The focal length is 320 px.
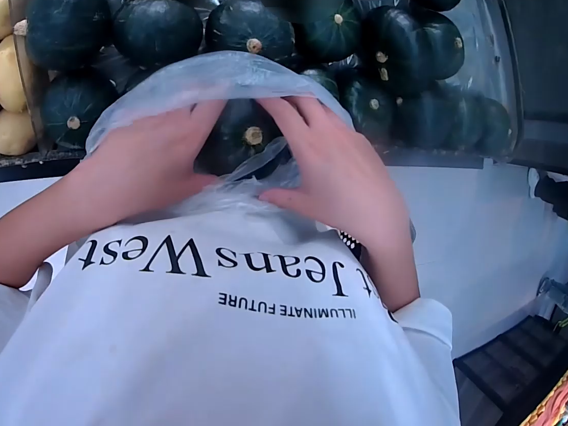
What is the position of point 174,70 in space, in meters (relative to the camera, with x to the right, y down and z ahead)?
(-0.077, -0.108, 0.209)

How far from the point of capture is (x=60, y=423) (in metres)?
0.09

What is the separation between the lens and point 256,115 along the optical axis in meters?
0.27

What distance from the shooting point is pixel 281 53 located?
0.883 feet

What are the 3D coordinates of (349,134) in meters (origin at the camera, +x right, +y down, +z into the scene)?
(0.055, -0.062, 0.245)

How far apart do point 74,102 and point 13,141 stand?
9.9 centimetres

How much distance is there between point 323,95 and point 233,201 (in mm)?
121

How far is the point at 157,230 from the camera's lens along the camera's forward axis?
0.20 metres

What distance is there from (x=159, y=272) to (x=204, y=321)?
0.04 meters

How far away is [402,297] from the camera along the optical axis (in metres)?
0.30

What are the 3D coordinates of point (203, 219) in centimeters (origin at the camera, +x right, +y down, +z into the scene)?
(-6.2, 0.5, 23.7)

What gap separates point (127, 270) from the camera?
16.7 cm

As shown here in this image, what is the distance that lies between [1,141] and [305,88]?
32.0 cm

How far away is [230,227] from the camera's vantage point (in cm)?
24.1

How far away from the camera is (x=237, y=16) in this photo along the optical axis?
237mm

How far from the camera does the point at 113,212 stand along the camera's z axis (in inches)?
8.07
